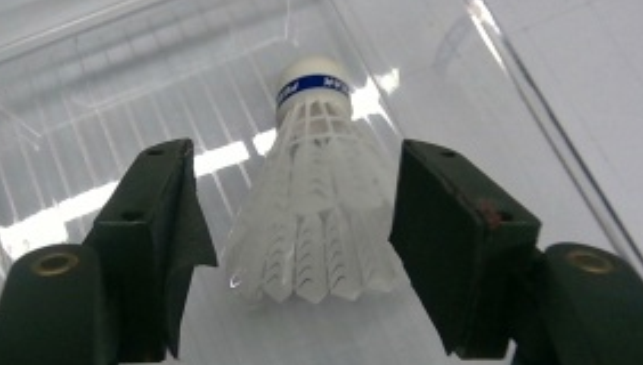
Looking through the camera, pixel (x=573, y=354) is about 2.6 inches away.
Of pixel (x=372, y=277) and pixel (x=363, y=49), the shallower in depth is pixel (x=372, y=277).
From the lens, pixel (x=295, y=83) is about 6.4 inches away.
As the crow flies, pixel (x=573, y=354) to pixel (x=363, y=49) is 6.2 inches.
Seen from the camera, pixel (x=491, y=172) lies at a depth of 7.6 inches.
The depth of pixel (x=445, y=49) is 8.1 inches.
